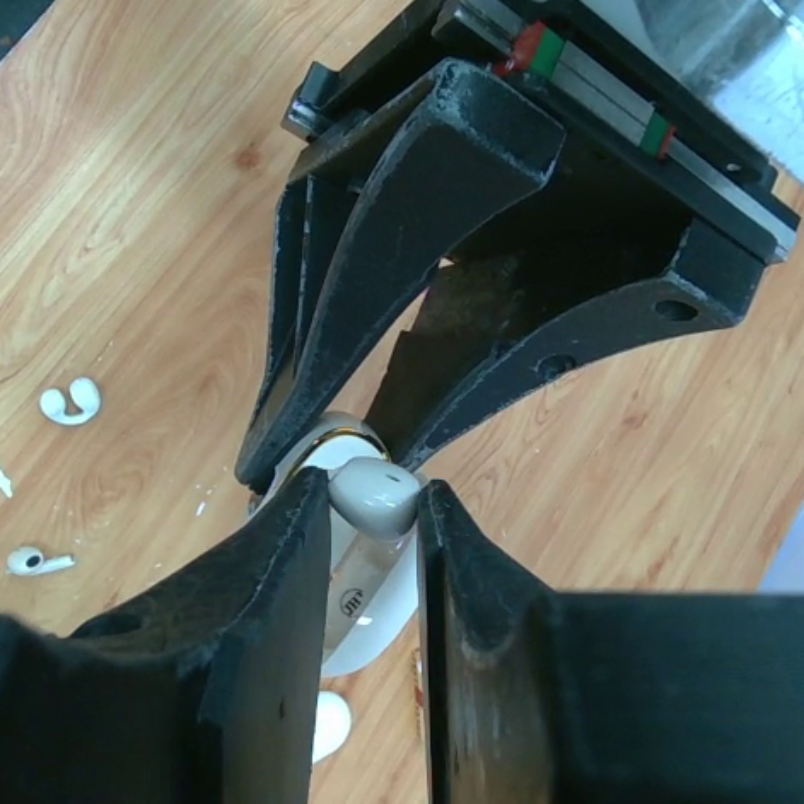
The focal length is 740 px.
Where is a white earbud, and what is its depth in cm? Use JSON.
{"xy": [86, 393], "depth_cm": 37.5}
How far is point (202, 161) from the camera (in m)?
0.40
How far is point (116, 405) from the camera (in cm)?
39.0
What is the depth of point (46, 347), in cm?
37.0
